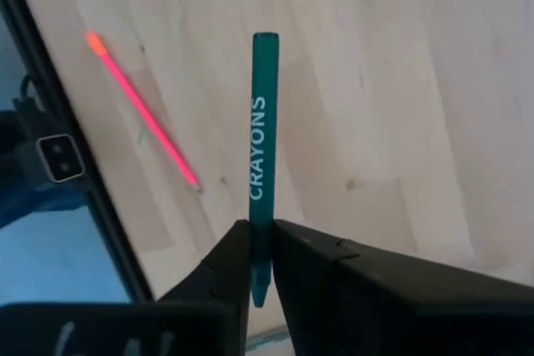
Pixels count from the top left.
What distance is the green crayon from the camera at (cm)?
9.7 cm

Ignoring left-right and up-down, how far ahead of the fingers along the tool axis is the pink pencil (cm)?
22.0 cm

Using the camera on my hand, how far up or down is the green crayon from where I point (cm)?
2.9 cm up

